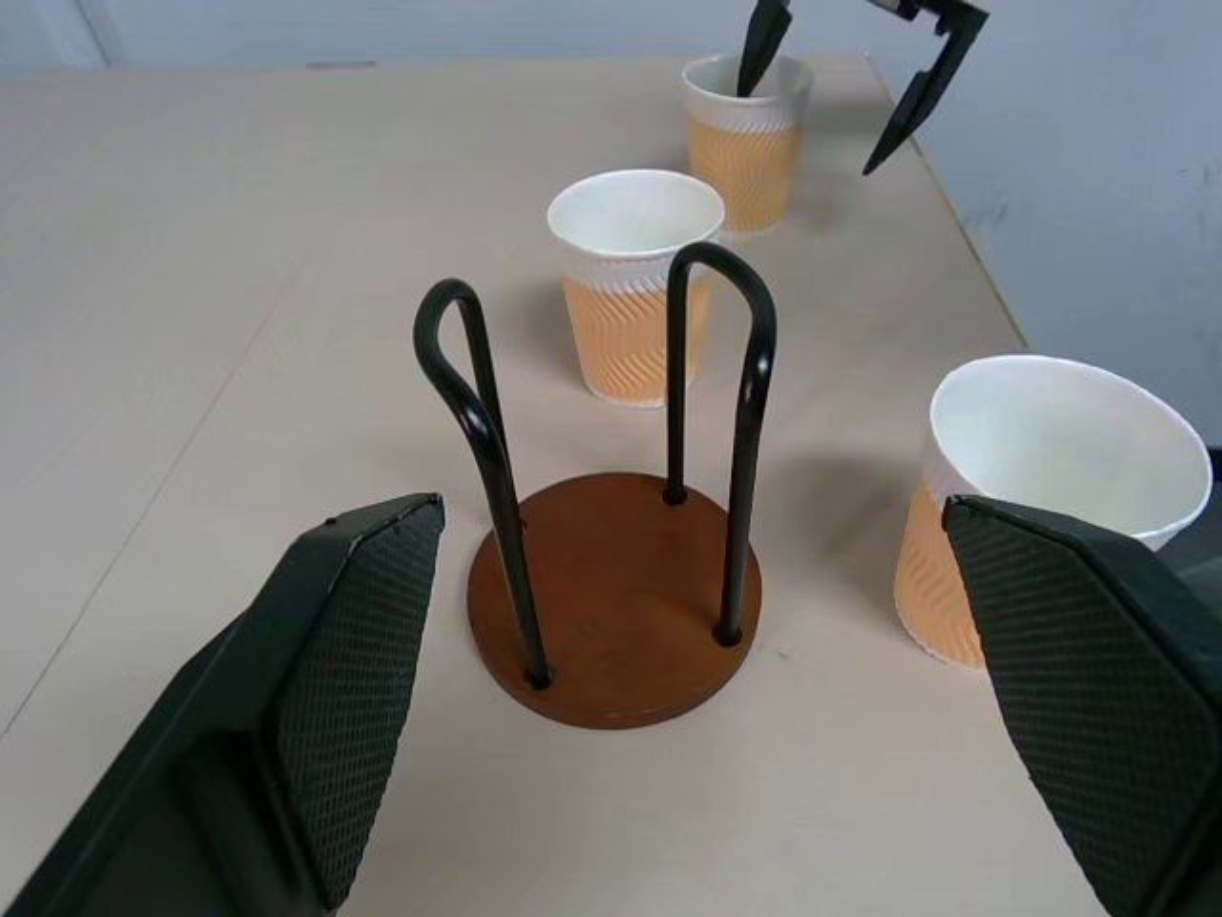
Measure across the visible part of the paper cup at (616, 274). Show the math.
Physical size: about 9.3 cm
Edge pixels: (583, 375), (651, 170)
Apparent size = sqrt((651 - 583)^2 + (375 - 170)^2) = 216 px
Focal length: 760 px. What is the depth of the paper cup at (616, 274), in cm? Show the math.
Depth = focal length * physical size / apparent size = 760 * 9.3 / 216 = 32.7 cm
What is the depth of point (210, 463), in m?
0.33
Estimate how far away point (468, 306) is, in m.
0.20
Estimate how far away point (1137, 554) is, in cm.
7.4
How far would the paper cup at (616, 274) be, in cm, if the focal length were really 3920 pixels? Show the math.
Depth = focal length * physical size / apparent size = 3920 * 9.3 / 216 = 168.8 cm
